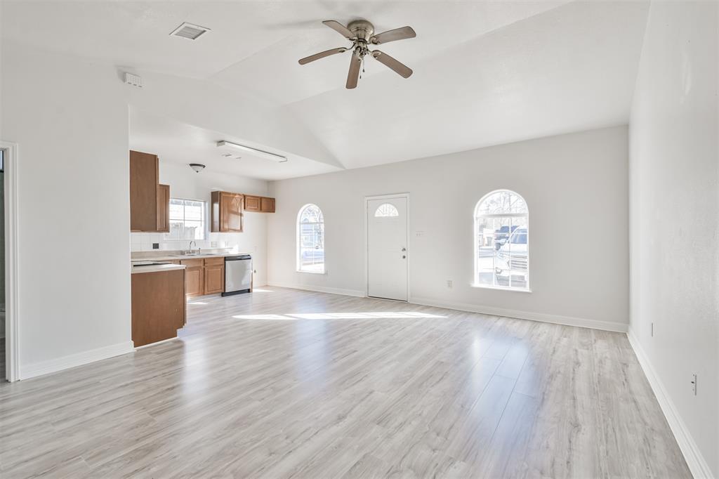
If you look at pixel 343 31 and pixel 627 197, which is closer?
pixel 343 31

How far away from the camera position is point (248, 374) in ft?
9.96

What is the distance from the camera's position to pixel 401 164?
634cm

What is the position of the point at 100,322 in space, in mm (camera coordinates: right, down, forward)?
(-2612, 831, 3408)

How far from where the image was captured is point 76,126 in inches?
128

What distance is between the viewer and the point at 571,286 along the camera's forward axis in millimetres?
4691

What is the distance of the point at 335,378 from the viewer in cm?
296

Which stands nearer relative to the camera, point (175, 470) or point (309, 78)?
point (175, 470)

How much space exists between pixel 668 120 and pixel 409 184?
4.12 meters

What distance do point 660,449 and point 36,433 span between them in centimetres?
381

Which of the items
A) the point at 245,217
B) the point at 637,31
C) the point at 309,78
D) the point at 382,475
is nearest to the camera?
the point at 382,475

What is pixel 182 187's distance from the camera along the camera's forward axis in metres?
6.81

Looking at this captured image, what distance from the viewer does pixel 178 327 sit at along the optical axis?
4.09m

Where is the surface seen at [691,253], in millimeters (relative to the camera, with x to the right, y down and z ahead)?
(1809, 75, 1846)

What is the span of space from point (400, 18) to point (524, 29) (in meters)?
1.20

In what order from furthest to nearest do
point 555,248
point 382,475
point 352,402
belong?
point 555,248 > point 352,402 > point 382,475

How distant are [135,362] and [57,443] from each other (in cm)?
133

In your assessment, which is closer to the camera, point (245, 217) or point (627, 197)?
point (627, 197)

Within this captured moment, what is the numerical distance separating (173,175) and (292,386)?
5.52 meters

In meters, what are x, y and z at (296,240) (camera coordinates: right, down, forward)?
(-1.48, 0.02, 8.00)

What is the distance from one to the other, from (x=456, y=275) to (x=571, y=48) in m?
3.46

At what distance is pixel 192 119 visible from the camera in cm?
413

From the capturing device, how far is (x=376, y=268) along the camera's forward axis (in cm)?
674
